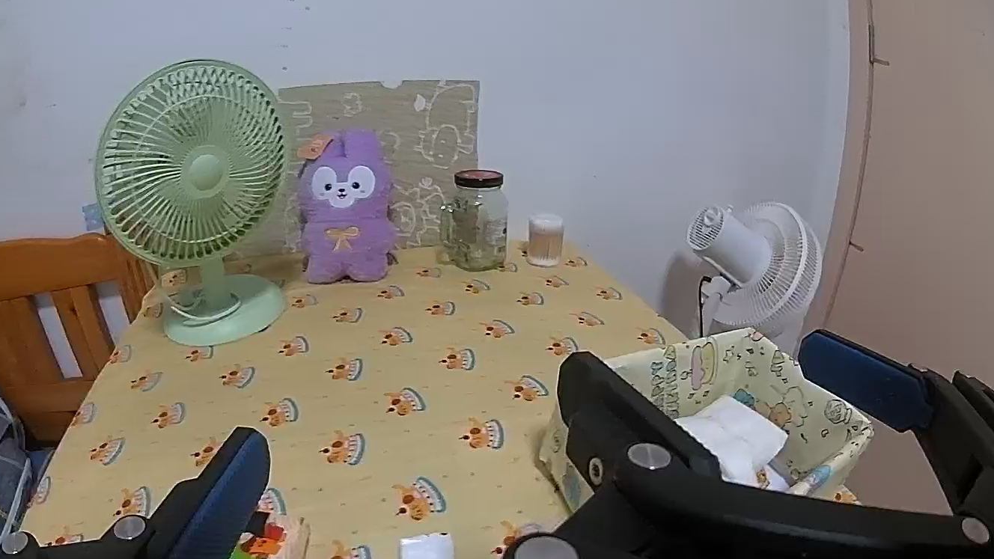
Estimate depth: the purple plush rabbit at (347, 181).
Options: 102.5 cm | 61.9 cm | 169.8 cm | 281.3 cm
61.9 cm
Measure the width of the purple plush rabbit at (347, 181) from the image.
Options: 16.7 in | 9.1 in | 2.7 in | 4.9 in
4.9 in
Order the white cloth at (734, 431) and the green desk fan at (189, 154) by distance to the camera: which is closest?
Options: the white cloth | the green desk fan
the white cloth
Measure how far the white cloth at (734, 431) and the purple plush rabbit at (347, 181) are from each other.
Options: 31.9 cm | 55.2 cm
55.2 cm
